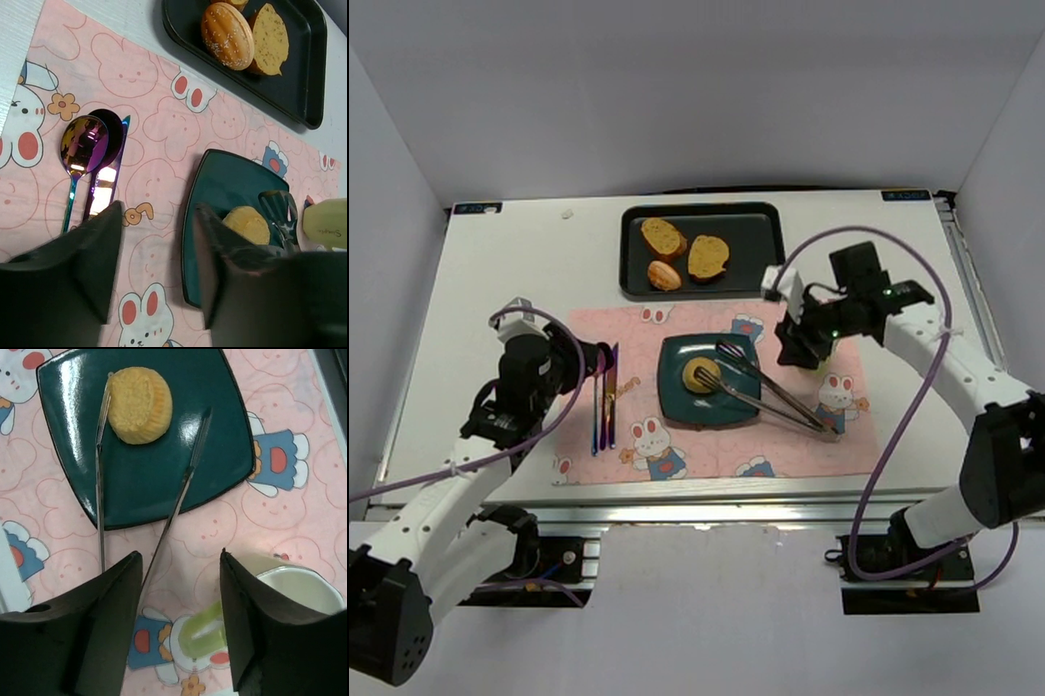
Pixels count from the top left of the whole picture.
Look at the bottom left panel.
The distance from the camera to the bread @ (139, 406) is 24.3 centimeters.
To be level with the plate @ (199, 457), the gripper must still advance 14.4 centimeters.
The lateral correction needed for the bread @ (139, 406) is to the left.
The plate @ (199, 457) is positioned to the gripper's right.
